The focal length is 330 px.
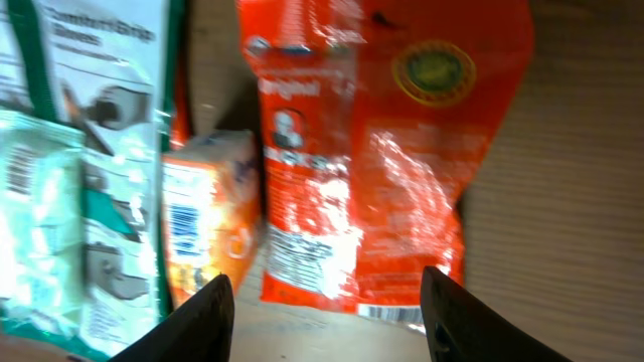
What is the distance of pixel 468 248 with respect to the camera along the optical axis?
16.8 cm

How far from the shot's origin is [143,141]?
158 millimetres

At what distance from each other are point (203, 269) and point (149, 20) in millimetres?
111

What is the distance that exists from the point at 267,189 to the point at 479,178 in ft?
0.34

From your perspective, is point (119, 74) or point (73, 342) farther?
point (73, 342)

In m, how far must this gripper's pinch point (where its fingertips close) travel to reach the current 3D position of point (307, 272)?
0.06

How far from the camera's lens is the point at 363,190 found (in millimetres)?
130

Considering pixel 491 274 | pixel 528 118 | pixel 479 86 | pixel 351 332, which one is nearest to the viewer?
pixel 479 86

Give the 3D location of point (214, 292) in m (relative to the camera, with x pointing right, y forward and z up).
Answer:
(-0.025, 0.079, -0.027)

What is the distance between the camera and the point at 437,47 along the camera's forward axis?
122mm

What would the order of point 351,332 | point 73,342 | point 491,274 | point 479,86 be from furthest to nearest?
point 73,342
point 351,332
point 491,274
point 479,86

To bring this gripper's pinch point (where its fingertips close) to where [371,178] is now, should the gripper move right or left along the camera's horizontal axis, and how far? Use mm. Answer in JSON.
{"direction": "right", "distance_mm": 21}

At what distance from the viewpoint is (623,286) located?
0.16 meters

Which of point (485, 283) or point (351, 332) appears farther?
point (351, 332)

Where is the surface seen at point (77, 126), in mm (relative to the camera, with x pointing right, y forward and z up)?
(-120, 162, 27)

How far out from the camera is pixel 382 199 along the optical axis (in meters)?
0.13

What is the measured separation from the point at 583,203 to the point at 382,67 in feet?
0.38

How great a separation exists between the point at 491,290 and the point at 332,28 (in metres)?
0.15

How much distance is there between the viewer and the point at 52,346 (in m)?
0.26

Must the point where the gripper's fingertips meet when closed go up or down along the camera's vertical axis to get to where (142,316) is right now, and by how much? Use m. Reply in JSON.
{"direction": "down", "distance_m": 0.050}

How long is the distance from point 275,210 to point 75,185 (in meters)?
0.11

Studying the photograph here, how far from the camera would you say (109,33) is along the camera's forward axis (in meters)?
0.14

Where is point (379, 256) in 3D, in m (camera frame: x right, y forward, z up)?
(0.026, 0.142, -0.034)

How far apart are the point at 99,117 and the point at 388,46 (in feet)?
0.45

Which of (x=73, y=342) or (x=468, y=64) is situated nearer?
(x=468, y=64)

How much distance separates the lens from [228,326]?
90 millimetres

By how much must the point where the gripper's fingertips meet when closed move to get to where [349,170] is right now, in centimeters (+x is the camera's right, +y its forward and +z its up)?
(1.2, 3.3, 3.8)
